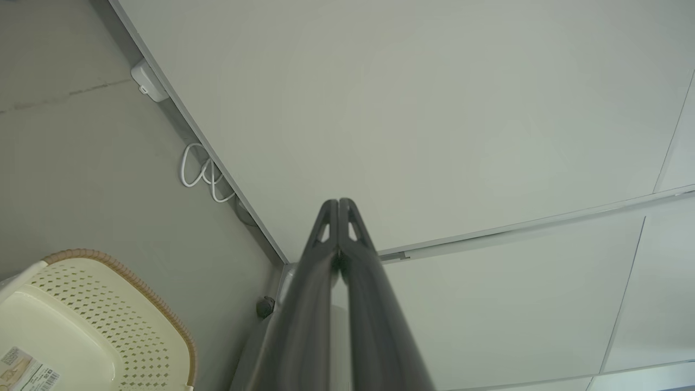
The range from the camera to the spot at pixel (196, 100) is 649 mm.
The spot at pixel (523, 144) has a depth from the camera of 678 mm.
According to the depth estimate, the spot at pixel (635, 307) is 1014 mm from the camera.
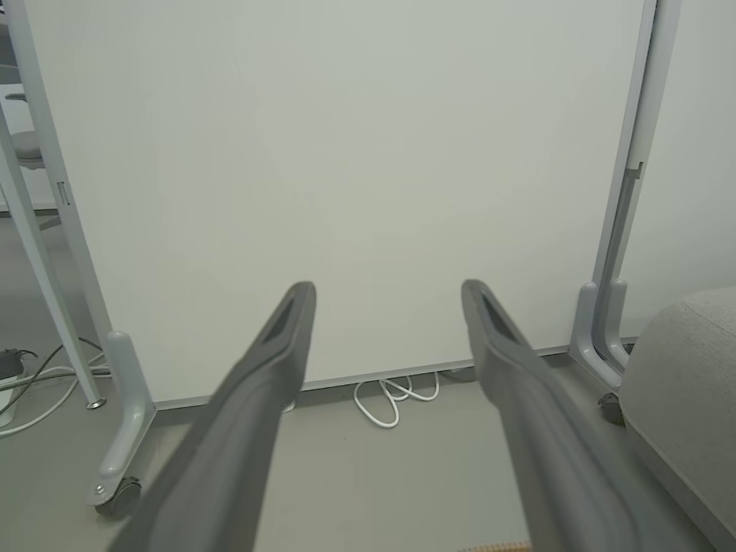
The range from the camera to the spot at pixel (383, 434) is 766 mm.
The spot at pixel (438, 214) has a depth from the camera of 689 mm.
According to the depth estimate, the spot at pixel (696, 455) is 459 mm from the camera.
